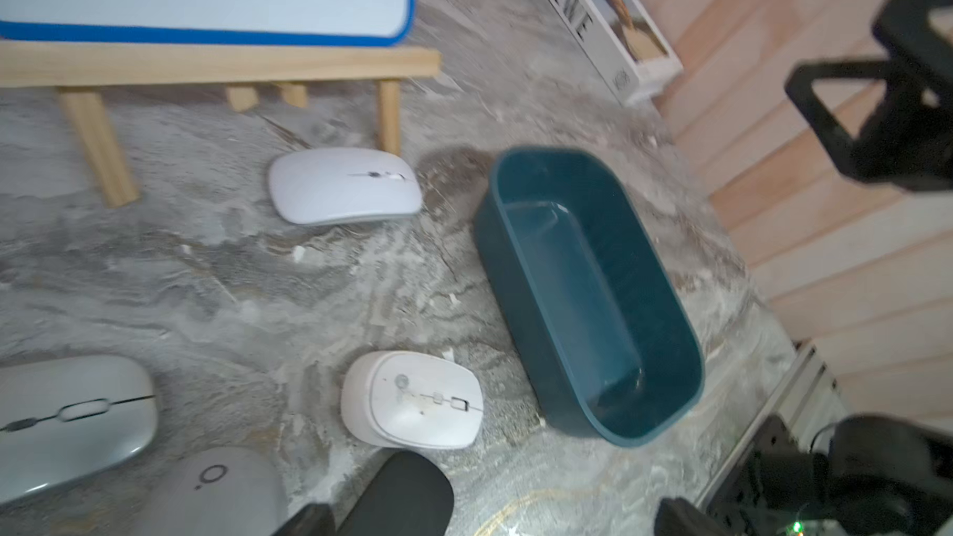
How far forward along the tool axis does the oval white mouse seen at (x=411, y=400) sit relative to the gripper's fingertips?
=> about 11.4 centimeters
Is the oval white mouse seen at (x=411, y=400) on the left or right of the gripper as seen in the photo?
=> left
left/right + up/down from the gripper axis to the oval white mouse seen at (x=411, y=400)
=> left: 5.4 centimeters, then down: 6.1 centimeters
